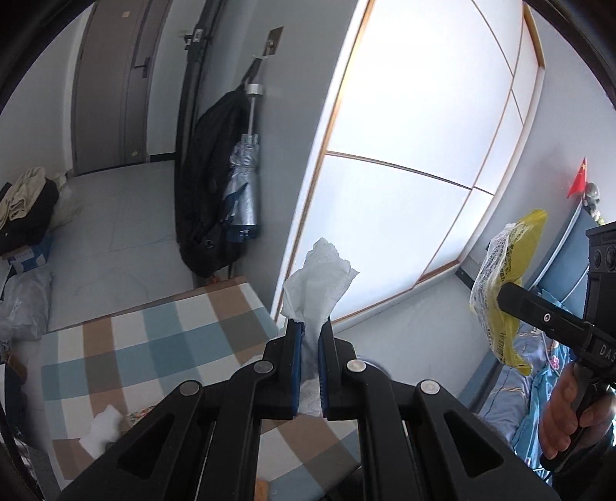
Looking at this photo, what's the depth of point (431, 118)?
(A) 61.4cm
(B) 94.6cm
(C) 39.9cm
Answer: C
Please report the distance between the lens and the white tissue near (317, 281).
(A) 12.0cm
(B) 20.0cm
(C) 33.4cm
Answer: A
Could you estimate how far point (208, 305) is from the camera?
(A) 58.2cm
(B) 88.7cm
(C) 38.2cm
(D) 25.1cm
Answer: C
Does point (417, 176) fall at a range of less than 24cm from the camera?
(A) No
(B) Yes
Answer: A
